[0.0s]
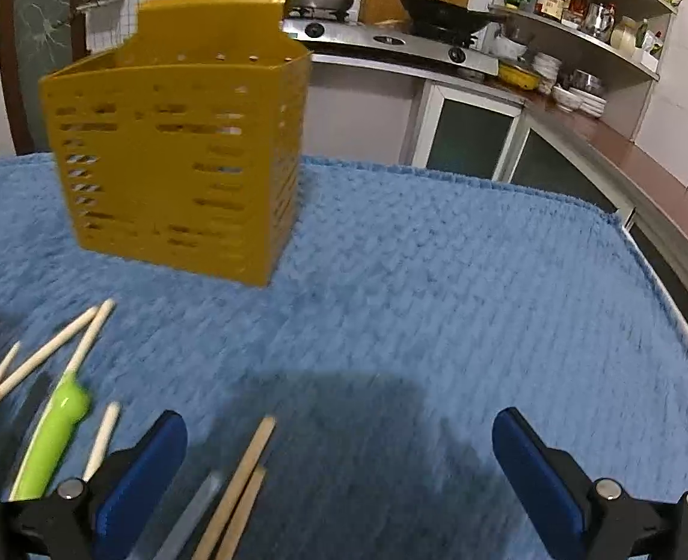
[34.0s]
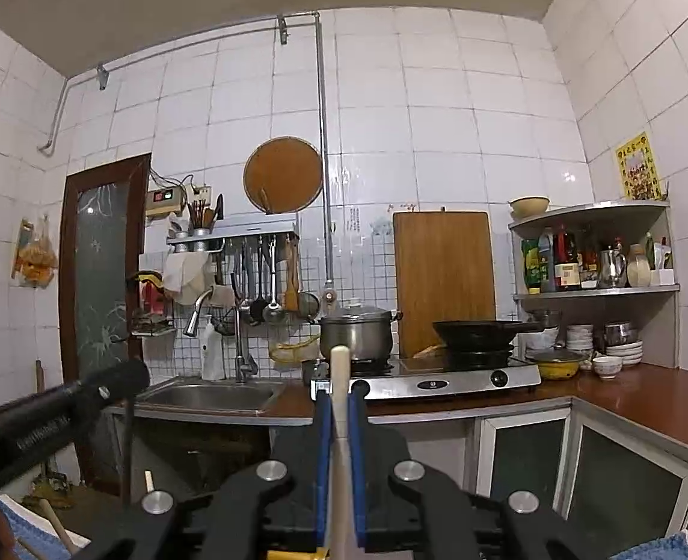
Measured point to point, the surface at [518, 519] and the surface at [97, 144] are 93 inches apart.
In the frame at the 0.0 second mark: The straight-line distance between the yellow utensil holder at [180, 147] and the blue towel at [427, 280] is 7 inches.
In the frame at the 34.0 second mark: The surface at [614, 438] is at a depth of 27 inches.
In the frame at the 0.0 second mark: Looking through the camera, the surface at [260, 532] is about 5 inches away.
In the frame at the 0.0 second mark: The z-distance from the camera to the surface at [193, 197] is 7 inches.
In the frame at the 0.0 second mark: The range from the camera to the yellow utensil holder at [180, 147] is 6 inches.
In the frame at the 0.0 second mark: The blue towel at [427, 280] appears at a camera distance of 10 inches.
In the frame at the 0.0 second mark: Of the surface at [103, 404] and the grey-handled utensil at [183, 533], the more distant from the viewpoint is the surface at [103, 404].
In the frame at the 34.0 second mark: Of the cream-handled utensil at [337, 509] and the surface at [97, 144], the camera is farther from the surface at [97, 144].
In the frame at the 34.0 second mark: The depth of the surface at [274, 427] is 38 inches.
